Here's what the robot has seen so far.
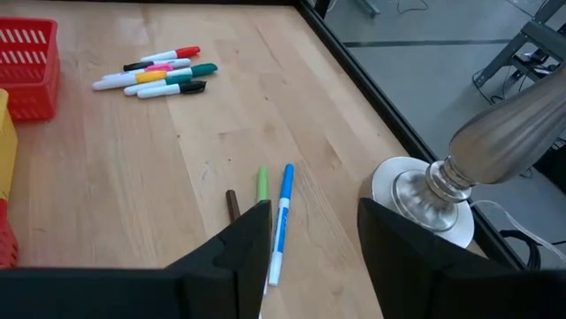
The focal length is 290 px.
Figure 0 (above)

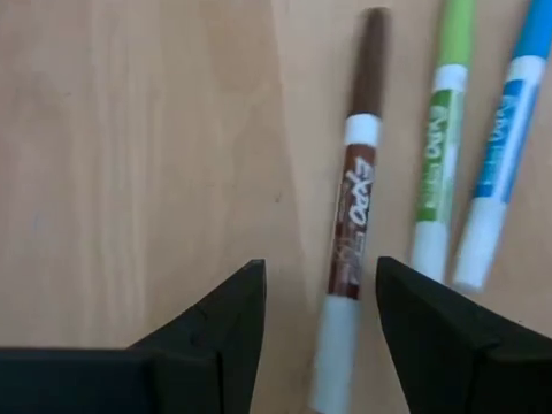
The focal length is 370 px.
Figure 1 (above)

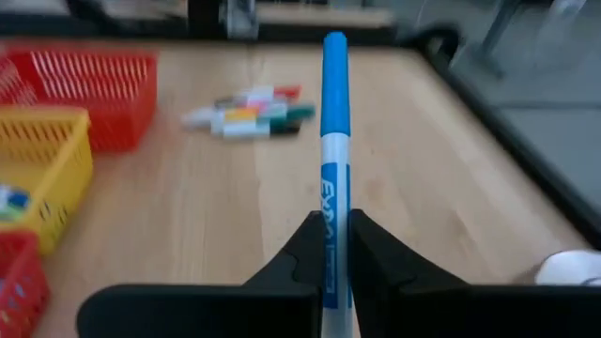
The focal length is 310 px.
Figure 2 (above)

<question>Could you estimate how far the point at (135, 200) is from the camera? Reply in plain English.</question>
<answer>I'd estimate 0.260 metres.</answer>
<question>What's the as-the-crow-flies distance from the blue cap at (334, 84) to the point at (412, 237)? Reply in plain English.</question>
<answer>Close to 0.189 metres.</answer>
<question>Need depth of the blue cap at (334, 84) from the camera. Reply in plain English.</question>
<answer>The depth is 0.112 metres.</answer>
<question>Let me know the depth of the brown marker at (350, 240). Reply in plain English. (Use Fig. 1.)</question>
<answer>About 0.114 metres.</answer>
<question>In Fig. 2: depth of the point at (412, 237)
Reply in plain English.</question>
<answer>Somewhere near 0.258 metres.</answer>
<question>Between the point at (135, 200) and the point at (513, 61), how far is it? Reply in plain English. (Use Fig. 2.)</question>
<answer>The distance is about 3.158 metres.</answer>
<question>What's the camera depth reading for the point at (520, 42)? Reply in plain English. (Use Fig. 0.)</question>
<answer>It's roughly 2.139 metres from the lens.</answer>
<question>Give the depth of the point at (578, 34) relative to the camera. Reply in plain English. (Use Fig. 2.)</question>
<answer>Estimated at 3.177 metres.</answer>
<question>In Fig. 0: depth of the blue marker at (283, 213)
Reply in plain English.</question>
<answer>It's roughly 0.298 metres from the lens.</answer>
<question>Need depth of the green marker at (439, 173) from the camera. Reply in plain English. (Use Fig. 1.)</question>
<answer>0.122 metres or so.</answer>
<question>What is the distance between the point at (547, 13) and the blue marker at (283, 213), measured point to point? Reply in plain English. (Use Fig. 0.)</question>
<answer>I'd say 2.853 metres.</answer>
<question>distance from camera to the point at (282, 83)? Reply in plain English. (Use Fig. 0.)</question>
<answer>0.441 metres.</answer>
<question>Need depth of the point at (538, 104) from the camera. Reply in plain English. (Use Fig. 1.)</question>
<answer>The camera is 0.140 metres from the point at (538, 104).</answer>
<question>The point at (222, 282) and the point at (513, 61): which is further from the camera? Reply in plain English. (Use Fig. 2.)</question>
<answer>The point at (513, 61) lies farther out.</answer>
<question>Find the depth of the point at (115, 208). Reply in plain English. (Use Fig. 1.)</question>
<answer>I'd say 0.120 metres.</answer>
